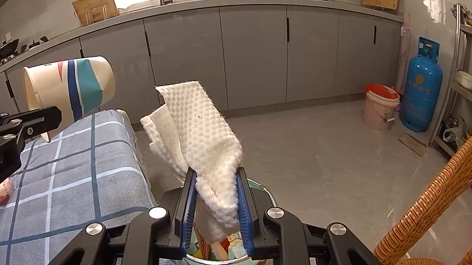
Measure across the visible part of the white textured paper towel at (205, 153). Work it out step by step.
Real size: about 4.4 cm
Edge pixels: (174, 172), (235, 136)
Apparent size = sqrt((235 - 174)^2 + (172 - 136)^2) = 71 px
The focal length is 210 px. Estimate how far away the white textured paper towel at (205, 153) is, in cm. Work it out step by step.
Distance = focal length * real size / apparent size = 210 * 4.4 / 71 = 13.0 cm
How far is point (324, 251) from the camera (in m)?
0.059
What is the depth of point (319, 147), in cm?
106.2
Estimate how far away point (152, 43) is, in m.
1.090
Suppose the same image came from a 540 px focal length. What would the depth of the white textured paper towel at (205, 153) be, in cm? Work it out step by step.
Distance = focal length * real size / apparent size = 540 * 4.4 / 71 = 33.5 cm
